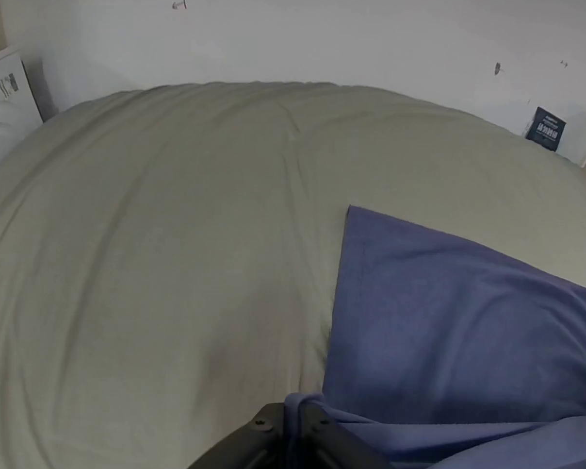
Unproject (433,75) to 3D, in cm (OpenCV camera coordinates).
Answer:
(43.3, -52.2, 72.3)

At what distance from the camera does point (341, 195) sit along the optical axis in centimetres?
31.3

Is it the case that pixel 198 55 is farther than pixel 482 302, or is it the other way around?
pixel 198 55

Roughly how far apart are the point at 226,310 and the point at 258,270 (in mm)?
46

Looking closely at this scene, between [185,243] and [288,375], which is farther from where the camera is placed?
[185,243]

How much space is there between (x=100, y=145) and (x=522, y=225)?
0.711 meters

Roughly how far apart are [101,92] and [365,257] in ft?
3.653

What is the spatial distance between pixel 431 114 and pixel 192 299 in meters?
0.672

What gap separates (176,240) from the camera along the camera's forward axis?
0.253 metres

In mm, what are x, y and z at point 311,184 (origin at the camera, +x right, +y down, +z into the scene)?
(21, -60, 325)

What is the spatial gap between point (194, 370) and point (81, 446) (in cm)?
11.1

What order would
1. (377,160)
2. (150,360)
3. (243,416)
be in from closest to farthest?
(243,416) < (150,360) < (377,160)

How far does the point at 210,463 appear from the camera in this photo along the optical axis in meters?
0.054

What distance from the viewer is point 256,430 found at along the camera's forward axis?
74 mm

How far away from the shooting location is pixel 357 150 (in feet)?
1.314

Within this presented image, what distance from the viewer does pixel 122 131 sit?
0.461m

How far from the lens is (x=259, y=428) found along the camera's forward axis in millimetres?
75

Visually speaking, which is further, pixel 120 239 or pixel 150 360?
pixel 120 239

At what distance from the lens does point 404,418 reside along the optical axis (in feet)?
0.486

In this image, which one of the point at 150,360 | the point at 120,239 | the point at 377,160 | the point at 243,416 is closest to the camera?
the point at 243,416

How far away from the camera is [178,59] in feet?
2.459

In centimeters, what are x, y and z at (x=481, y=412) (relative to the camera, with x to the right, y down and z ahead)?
(14.7, 12.8, 14.7)

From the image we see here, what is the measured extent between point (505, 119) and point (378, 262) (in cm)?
97.0
